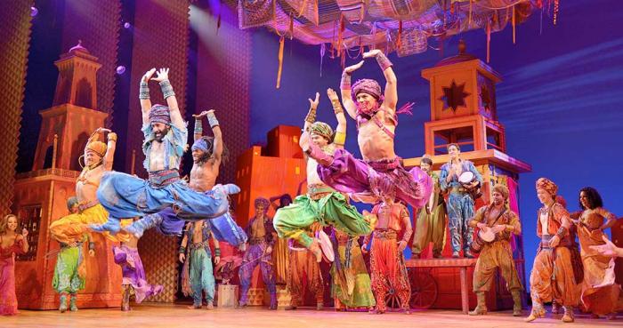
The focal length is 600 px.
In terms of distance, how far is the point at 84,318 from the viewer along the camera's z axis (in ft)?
19.5

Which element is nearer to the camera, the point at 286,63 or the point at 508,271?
the point at 508,271

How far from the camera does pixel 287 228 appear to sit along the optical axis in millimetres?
5016

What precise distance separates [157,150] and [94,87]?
163 inches

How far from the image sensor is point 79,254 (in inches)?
289

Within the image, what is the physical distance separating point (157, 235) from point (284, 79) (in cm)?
399

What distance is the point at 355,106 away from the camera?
4.78 m

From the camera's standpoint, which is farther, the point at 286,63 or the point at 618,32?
the point at 286,63

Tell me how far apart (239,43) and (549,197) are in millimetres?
6402

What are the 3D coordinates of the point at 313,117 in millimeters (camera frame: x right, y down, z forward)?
(20, -418, 5410)

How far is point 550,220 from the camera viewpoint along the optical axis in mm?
6168

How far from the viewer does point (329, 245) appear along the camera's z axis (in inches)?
255

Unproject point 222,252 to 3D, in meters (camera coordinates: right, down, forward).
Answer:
(-1.31, 1.31, 8.85)

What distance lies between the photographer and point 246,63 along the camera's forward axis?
10.7 m

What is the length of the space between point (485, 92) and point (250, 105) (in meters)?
4.46

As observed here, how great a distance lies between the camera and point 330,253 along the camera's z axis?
246 inches

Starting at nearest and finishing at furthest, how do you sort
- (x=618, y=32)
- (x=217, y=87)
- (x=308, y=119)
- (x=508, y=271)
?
(x=308, y=119), (x=508, y=271), (x=618, y=32), (x=217, y=87)

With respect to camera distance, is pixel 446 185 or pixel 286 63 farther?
pixel 286 63

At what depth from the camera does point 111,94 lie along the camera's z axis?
9172 mm

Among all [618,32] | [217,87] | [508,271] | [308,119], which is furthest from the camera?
[217,87]

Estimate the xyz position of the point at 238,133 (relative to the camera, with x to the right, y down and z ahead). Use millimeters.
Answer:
(-1258, -525, 10391)

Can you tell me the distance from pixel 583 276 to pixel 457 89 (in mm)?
3261

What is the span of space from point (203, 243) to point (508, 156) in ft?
14.1
